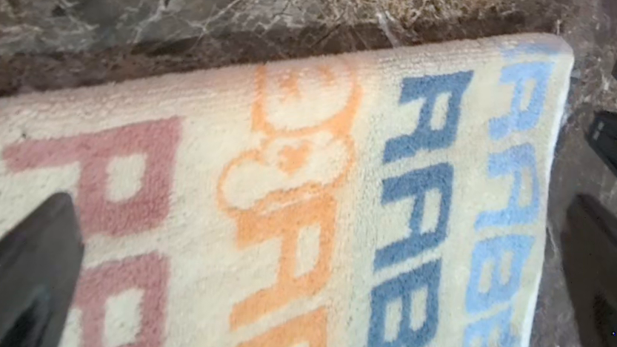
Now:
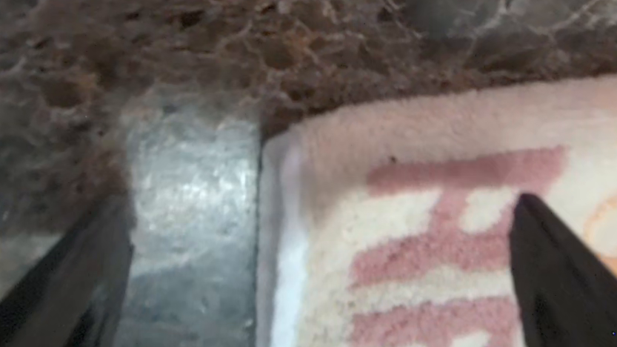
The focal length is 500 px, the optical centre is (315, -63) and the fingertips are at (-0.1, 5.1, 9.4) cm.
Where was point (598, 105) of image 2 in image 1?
[210, 85]
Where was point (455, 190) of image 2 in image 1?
[93, 162]
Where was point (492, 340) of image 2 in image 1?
[146, 295]
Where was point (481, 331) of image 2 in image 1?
[133, 288]
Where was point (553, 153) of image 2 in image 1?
[169, 122]
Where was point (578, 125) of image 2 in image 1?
[192, 100]
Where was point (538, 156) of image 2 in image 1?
[157, 126]
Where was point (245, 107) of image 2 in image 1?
out of view
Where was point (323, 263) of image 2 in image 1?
out of view
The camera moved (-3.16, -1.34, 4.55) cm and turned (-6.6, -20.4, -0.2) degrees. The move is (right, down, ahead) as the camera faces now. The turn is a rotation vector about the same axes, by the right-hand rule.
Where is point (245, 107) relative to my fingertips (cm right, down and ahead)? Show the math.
Match in image 1: out of view, so can't triangulate
Depth ~ 10.0 cm
Right of the camera ~ -1.4 cm
Down from the camera ~ 3.2 cm
From the fingertips = (right, down, depth) - fingertips = (-1.4, 3.2, 10.0) - (-0.1, 5.1, 9.4) = (-1.3, -1.9, 0.6) cm
Is that point where the fingertips would close? maybe
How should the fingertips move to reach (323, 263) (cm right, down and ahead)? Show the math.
Match in image 1: out of view, so can't triangulate
Depth ~ 10.0 cm
Right of the camera ~ 0.2 cm
Down from the camera ~ 6.1 cm
From the fingertips = (right, down, depth) - fingertips = (0.2, 6.1, 10.0) - (-0.1, 5.1, 9.4) = (0.3, 1.0, 0.6) cm
Is that point where the fingertips would close? maybe
